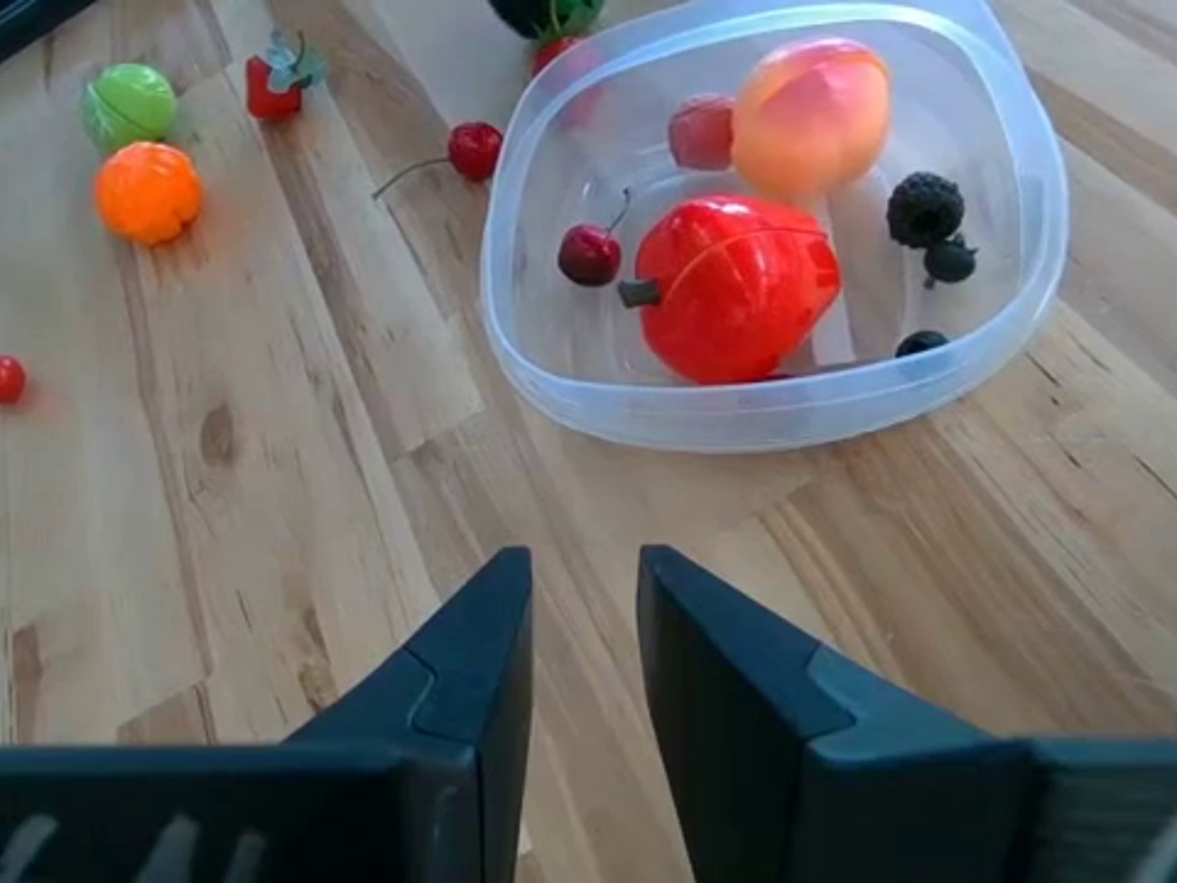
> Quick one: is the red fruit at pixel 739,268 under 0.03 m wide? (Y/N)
N
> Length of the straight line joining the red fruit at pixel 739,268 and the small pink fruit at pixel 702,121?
~10.1 cm
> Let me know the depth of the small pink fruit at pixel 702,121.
~31.4 cm
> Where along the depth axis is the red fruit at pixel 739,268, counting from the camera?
~24.5 cm
